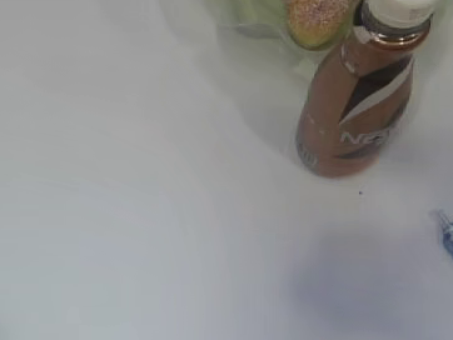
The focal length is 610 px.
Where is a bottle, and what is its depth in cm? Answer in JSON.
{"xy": [361, 89], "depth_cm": 33.5}
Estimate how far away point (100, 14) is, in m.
0.485
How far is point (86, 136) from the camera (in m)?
0.450
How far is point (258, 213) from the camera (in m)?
0.422
